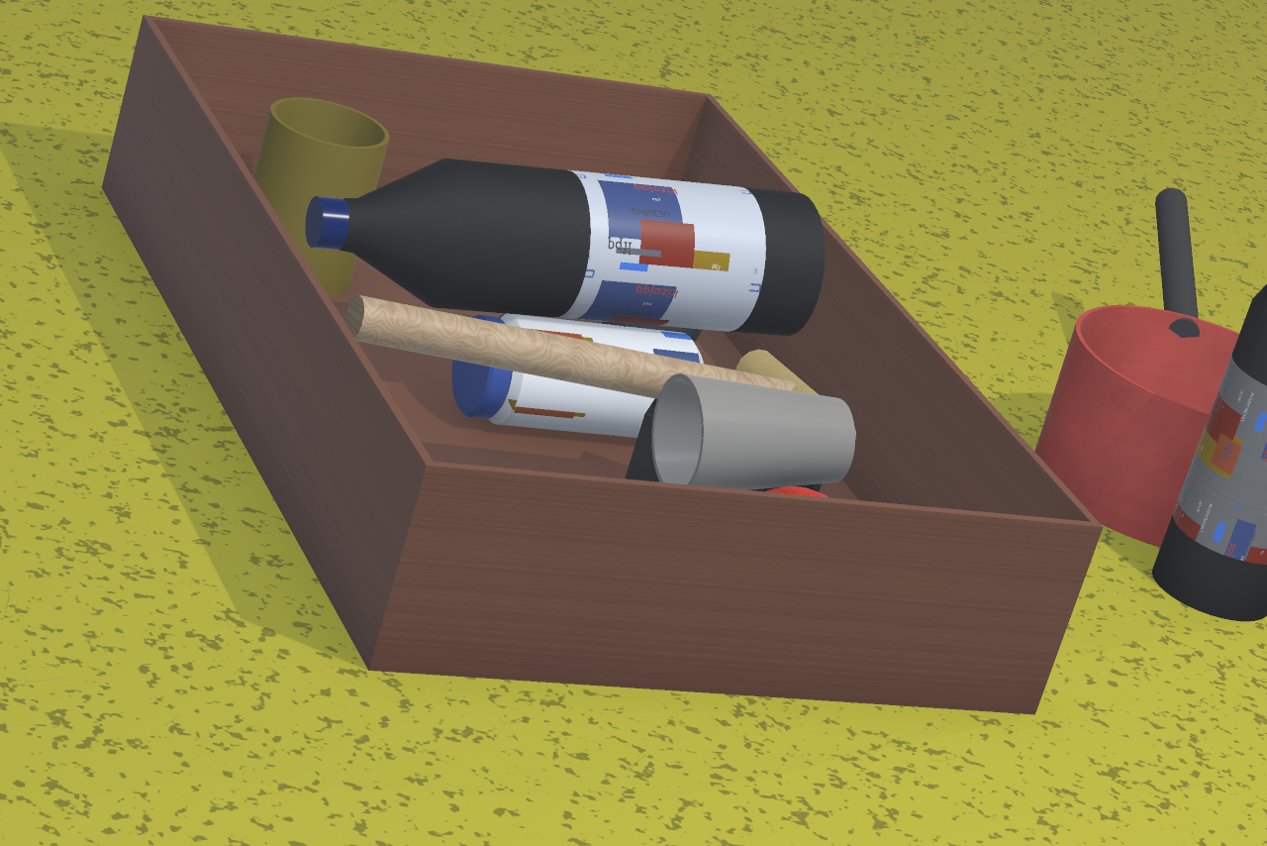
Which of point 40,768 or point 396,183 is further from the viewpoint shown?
point 396,183

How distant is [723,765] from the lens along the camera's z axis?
200.6 cm

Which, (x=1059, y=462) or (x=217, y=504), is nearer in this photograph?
(x=217, y=504)

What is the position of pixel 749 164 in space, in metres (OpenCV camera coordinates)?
(0.076, -0.168, 2.533)

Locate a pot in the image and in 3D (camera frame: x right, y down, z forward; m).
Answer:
(1123,421), at (0.305, -0.001, 2.413)

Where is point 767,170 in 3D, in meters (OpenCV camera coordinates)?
(0.087, -0.163, 2.509)

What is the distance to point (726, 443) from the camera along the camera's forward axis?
2.12 metres

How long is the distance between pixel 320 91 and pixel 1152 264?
73.4 centimetres

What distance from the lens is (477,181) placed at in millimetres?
2254

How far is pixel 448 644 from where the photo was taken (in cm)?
200.2

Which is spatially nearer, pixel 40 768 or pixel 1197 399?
pixel 40 768

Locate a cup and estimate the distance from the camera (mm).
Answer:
(748,435), 2131 mm

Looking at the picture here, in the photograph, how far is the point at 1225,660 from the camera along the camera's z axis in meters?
2.30

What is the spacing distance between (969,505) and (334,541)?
1.307 ft

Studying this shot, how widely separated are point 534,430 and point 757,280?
6.34 inches

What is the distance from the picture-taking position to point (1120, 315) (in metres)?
2.53

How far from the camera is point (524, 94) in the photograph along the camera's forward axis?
255.2 centimetres

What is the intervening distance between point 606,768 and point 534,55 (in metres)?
1.10

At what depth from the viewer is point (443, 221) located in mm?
2240
